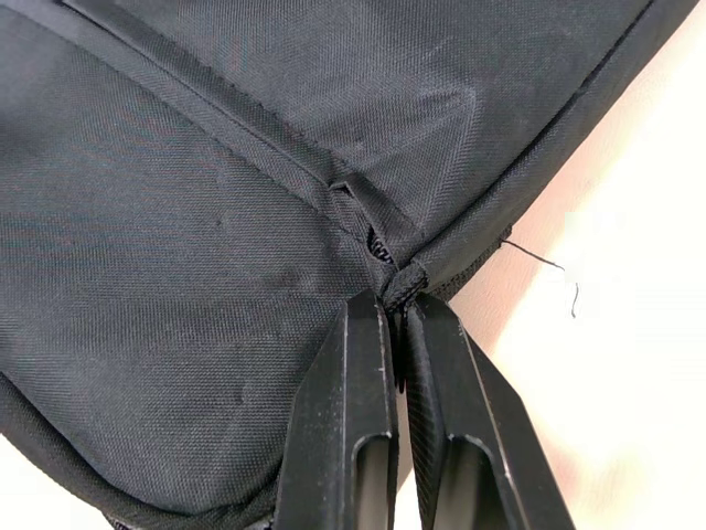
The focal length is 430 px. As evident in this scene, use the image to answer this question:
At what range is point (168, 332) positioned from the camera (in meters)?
0.101

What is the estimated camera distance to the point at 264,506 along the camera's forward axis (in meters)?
0.082

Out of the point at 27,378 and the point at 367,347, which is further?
the point at 27,378

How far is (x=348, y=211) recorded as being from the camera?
0.103 meters

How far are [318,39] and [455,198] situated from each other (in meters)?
0.059

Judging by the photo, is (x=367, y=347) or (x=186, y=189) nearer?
(x=367, y=347)

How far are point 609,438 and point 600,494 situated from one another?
0.042 ft

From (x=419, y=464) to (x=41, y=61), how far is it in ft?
0.575

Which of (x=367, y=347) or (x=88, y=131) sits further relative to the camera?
(x=88, y=131)

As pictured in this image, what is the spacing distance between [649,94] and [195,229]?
12.9 centimetres

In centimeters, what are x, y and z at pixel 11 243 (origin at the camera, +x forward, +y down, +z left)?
(11.8, -0.5, 9.5)

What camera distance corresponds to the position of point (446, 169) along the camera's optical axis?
97 millimetres

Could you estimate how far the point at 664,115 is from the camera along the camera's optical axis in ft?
0.387

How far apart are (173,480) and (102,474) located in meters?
0.019

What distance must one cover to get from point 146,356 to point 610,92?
13.3 centimetres

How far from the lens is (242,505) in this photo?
8.5 cm

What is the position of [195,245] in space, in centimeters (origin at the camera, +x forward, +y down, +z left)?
(11.1, -0.4, 4.1)

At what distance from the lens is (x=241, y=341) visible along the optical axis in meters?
0.099

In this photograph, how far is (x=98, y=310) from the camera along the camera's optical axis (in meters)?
0.108

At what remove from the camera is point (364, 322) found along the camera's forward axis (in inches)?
3.07

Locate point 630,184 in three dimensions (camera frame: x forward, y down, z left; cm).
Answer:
(11.5, -2.1, -7.4)
